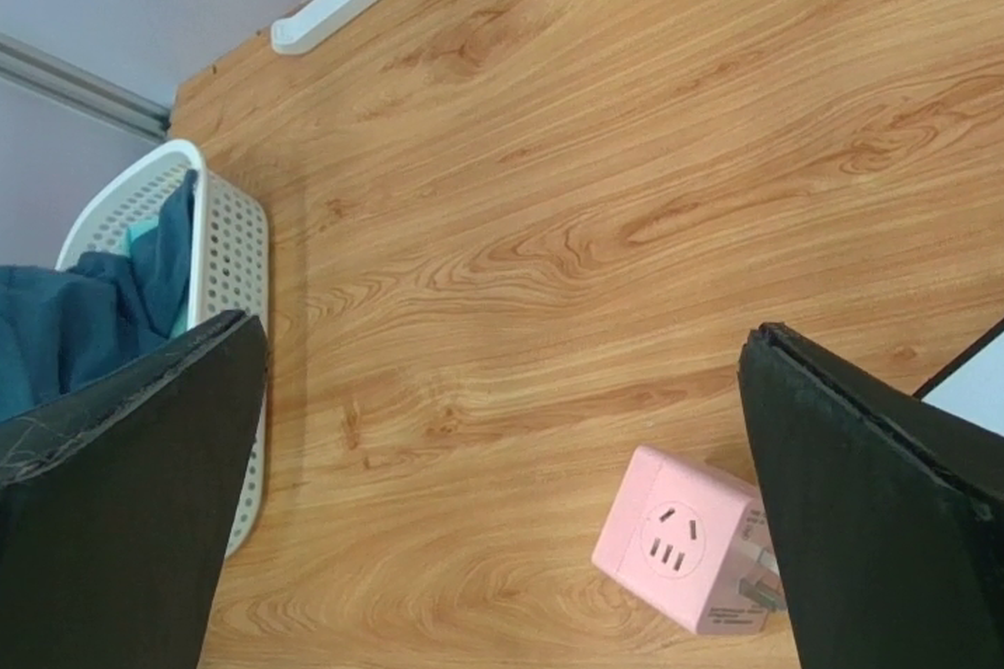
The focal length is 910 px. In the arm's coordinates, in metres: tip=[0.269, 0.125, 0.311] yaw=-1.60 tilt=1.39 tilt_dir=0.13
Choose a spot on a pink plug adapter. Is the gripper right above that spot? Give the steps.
Pink plug adapter: pixel (686, 537)
Spot straight below the gripper: (994, 533)
Offset right in the picture ≈ -0.103 m
Offset up in the picture ≈ 0.002 m
Picture right, in the arm's axes = (cos(yaw), sin(yaw)) = (cos(-1.60), sin(-1.60)) = (-0.029, -1.000)
Picture up, in the arm's axes = (-sin(yaw), cos(yaw)) = (1.000, -0.029)
Move = offset right * picture right + offset up * picture up = -0.103 * (-0.029, -1.000) + 0.002 * (1.000, -0.029) = (0.005, 0.103) m
Target = tip + move = (0.269, 0.125) + (0.005, 0.103) = (0.274, 0.228) m
Distance to move = sqrt(0.005^2 + 0.103^2) = 0.103 m
Lined up (within 0.02 m)? 0.103 >= 0.02, so no
